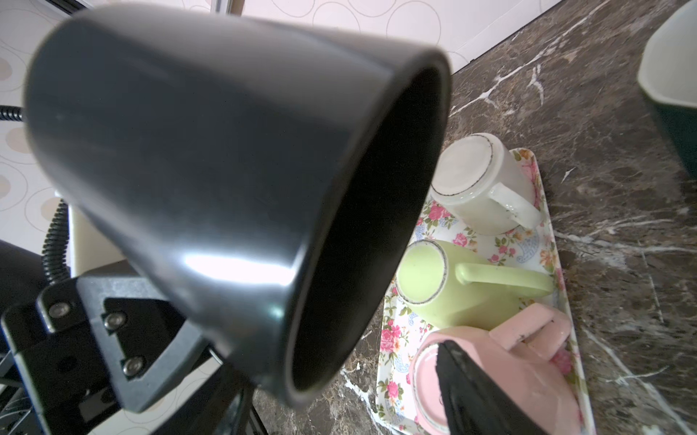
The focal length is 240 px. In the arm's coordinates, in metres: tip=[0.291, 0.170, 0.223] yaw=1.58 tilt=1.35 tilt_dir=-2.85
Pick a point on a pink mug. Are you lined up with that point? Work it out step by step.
Pink mug: at (516, 364)
Where the gripper would land if it went straight down: (559, 409)
Gap right in the image ~ 0.013 m, ignoring height (the point only appears left of the landing spot because of the viewpoint)
Gap up in the image ~ 0.013 m
Image right, in the arm's axes = (cos(yaw), sin(yaw)) = (cos(1.58), sin(1.58)) = (-0.009, 1.000)
Image up, in the arm's axes = (-sin(yaw), cos(yaw)) = (-1.000, -0.009)
Move = gap right * image right + gap up * image up = 0.013 * (-0.009, 1.000) + 0.013 * (-1.000, -0.009) = (-0.013, 0.013) m
New position = tip + move = (0.291, 0.170) + (-0.013, 0.013) = (0.278, 0.183) m
Distance to move = sqrt((-0.013)**2 + 0.013**2) = 0.018 m
Lined up (within 0.02 m)? 0.018 < 0.02, so yes
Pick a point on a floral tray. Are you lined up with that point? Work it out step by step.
Floral tray: at (524, 248)
Where the gripper would land if it went straight down: (559, 409)
Gap right in the image ~ 0.033 m, ignoring height (the point only appears left of the landing spot because of the viewpoint)
Gap up in the image ~ 0.124 m
Image right, in the arm's axes = (cos(yaw), sin(yaw)) = (cos(1.58), sin(1.58)) = (-0.009, 1.000)
Image up, in the arm's axes = (-sin(yaw), cos(yaw)) = (-1.000, -0.009)
Move = gap right * image right + gap up * image up = 0.033 * (-0.009, 1.000) + 0.124 * (-1.000, -0.009) = (-0.124, 0.032) m
New position = tip + move = (0.291, 0.170) + (-0.124, 0.032) = (0.167, 0.202) m
Distance to move = sqrt((-0.124)**2 + 0.032**2) = 0.128 m
Lined up (within 0.02 m)? 0.128 >= 0.02, so no
